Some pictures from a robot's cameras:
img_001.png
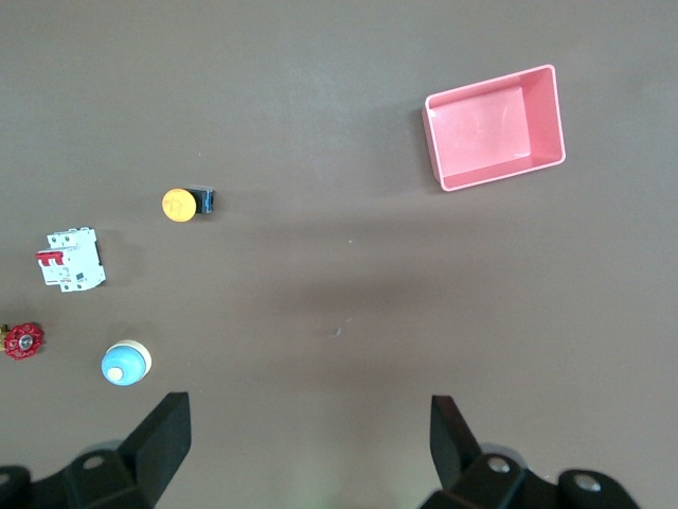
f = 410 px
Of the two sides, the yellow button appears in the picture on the left.
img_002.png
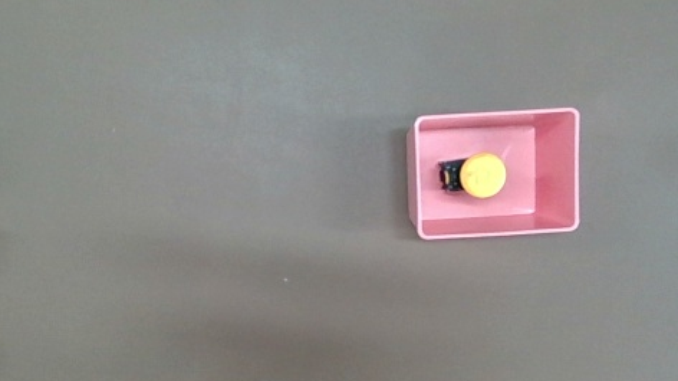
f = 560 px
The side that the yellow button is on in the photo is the right.
